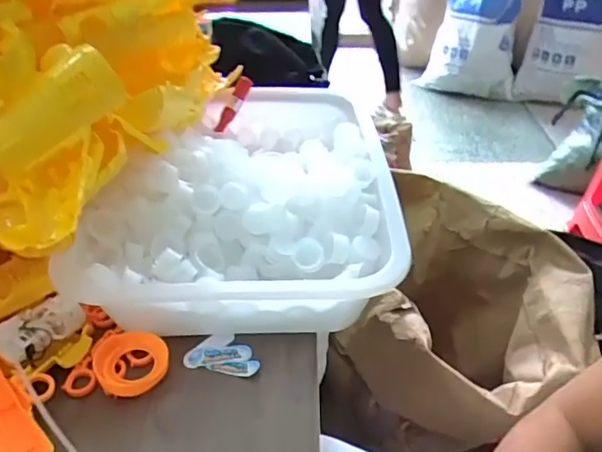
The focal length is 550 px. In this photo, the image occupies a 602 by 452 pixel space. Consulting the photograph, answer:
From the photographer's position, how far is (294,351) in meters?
0.493

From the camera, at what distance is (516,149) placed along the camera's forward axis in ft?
6.657

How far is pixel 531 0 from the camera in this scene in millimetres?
2158

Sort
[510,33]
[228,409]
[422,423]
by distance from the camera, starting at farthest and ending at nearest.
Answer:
[510,33] > [422,423] > [228,409]

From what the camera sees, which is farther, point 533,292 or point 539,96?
point 539,96

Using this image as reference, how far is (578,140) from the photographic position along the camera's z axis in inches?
71.52

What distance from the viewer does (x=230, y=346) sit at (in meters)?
0.490

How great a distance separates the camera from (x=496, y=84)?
7.441 ft

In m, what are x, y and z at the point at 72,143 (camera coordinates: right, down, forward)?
(-0.191, -0.069, 0.462)

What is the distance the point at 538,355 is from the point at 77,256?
53.4 cm

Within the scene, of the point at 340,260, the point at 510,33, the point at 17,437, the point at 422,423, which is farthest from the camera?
the point at 510,33

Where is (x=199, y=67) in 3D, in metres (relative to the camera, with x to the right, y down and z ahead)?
(-0.116, -0.180, 0.627)

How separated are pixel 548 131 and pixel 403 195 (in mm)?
1402

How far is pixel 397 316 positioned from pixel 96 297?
37.6cm

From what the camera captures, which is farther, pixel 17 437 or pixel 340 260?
pixel 340 260

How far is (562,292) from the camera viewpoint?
2.244 feet

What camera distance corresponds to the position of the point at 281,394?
0.464 m

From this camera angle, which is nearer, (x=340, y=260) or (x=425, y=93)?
(x=340, y=260)

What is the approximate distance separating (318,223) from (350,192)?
0.043m

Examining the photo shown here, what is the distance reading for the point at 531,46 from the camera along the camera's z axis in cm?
218.5

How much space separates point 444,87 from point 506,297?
5.950 feet

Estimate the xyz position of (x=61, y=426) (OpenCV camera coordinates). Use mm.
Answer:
(-184, 155, 425)

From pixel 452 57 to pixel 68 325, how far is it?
7.248 ft
